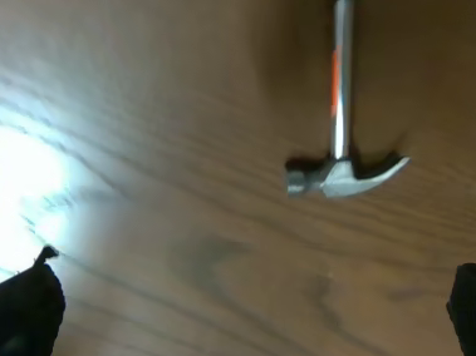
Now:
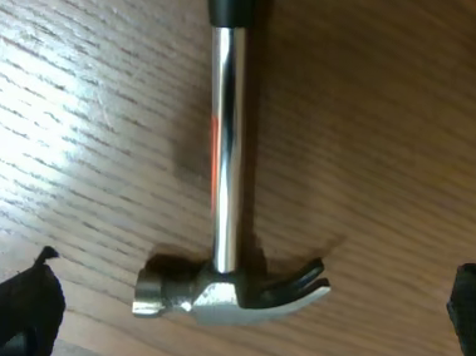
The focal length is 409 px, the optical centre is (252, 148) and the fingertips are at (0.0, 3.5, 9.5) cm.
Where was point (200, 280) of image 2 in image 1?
[327, 165]
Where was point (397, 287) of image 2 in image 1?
[444, 167]
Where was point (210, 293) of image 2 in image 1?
[335, 171]
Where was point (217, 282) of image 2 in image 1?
[340, 163]
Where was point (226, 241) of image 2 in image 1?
[342, 135]
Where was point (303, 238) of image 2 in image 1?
[383, 136]
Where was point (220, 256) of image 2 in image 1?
[337, 147]
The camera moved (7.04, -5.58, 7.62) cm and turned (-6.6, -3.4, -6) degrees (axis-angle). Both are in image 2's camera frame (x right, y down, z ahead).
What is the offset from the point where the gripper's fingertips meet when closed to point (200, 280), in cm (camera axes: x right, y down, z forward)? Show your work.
In image 1: (327, 165)
Lens distortion: small
With the camera's turn undone = (327, 165) rotated by (6.6, 3.4, 6) degrees = (353, 127)
Disparity in x = 353 - 200 = 153 px
Pixels from centre = 353 - 252 = 101 px
Depth = (focal length × move right - pixels from centre × move ahead) / disparity = (409 × 7.04 - 101 × 7.62) / 153 = (2879.36 - 769.62) / 153 = 2109.74 / 153 = 13.8 cm
Right of the camera = (x - centre x) × depth / focal length = (200 - 252) × 13.8 / 409 = -1.8 cm
Down from the camera = (y - centre y) × depth / focal length = (280 - 148) × 13.8 / 409 = 4.5 cm
Offset = (right, down, depth) - fingertips = (-1.8, 4.5, 13.8) - (0.0, 3.5, 9.5) = (-1.8, 1.0, 4.3) cm
Between the fingers? no
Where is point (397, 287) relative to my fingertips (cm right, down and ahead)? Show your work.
In image 1: (444, 167)
Lens distortion: small
With the camera's turn undone = (444, 167) rotated by (6.6, 3.4, 6) degrees = (473, 142)
Disparity in y = 142 - 287 = -145 px
Pixels from centre = 142 - 148 = -6 px
Depth = (focal length × move down - pixels from centre × move ahead) / disparity = (409 × (-5.58) - (-6) × 7.62) / (-145) = (-2282.22 - (-45.72)) / (-145) = -2236.5 / (-145) = 15.4 cm
Right of the camera = (x - centre x) × depth / focal length = (397 - 252) × 15.4 / 409 = 5.5 cm
Down from the camera = (y - centre y) × depth / focal length = (287 - 148) × 15.4 / 409 = 5.2 cm
Offset = (right, down, depth) - fingertips = (5.5, 5.2, 15.4) - (0.0, 3.5, 9.5) = (5.5, 1.7, 5.9) cm
Between the fingers? no
